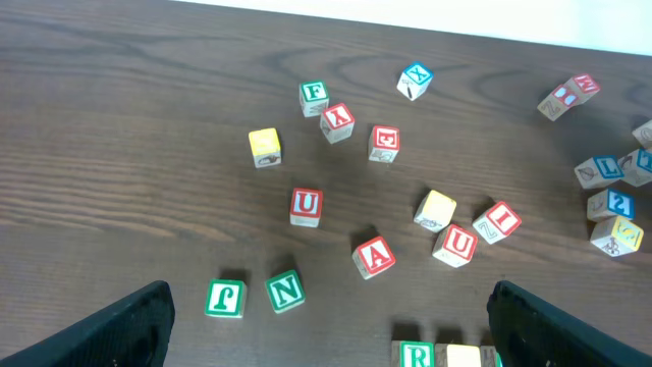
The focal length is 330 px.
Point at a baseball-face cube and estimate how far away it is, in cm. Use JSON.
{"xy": [307, 198], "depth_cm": 33.7}
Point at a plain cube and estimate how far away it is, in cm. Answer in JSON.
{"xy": [435, 210], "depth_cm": 34.6}
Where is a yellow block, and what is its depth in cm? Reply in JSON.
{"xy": [263, 138], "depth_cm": 36.1}
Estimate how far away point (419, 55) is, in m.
0.48
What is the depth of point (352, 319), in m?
0.32
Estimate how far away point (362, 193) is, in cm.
38.0
